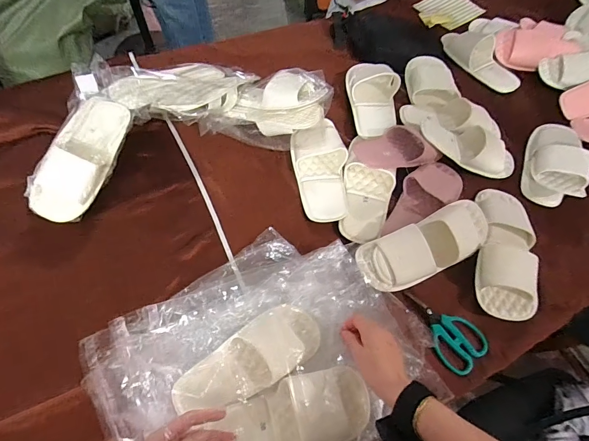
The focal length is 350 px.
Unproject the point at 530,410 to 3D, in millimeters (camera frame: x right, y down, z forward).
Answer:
(583, 471, 858)

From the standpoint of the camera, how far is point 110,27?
2.088 metres

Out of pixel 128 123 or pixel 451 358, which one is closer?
pixel 451 358

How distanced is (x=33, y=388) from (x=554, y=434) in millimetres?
1065

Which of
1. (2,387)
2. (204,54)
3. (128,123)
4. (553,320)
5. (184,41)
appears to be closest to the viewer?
(2,387)

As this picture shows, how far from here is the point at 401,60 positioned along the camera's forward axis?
2.980 feet

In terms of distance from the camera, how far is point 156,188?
2.293 ft

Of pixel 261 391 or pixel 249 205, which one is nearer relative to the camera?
pixel 261 391

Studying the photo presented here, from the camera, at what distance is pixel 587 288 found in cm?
62.8

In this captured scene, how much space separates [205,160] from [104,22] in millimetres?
1934

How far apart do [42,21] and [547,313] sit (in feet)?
6.165

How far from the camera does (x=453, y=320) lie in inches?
23.00

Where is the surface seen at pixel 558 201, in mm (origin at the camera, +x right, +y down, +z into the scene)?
(532, -39, 700)

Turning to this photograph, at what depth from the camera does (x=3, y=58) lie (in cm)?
131.4

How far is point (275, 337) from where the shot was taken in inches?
19.77

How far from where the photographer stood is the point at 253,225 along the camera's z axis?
67.3 cm

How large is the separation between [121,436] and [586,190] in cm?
91.4

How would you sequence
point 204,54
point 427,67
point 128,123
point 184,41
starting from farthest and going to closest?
point 184,41 → point 204,54 → point 427,67 → point 128,123

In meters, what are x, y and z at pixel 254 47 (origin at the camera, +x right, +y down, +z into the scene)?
(-0.113, -0.492, 0.988)

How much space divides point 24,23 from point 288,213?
4.656 ft

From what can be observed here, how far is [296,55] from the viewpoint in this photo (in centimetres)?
97.0

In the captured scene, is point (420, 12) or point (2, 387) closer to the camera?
point (2, 387)

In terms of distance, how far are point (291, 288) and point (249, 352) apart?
118mm
